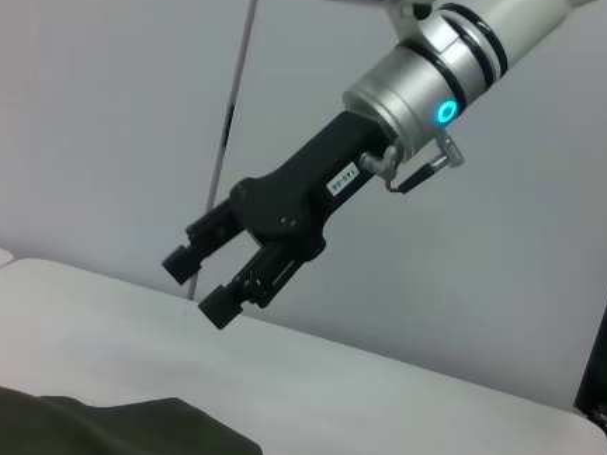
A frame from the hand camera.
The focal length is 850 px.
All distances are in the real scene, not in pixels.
Distance (the spot at pixel [440, 49], the spot at pixel [292, 129]):
32 centimetres.
which farther the spot at pixel [321, 386] vs the spot at pixel [103, 139]:
The spot at pixel [103, 139].
the spot at pixel [292, 129] or the spot at pixel [3, 395] in front:
The spot at pixel [3, 395].
the spot at pixel [440, 49] camera distance:
51 centimetres.
straight-line distance the spot at pixel [3, 395] to the spot at pixel [103, 139]:
34 centimetres.
the spot at pixel [527, 86] distance from lens:
78 centimetres.
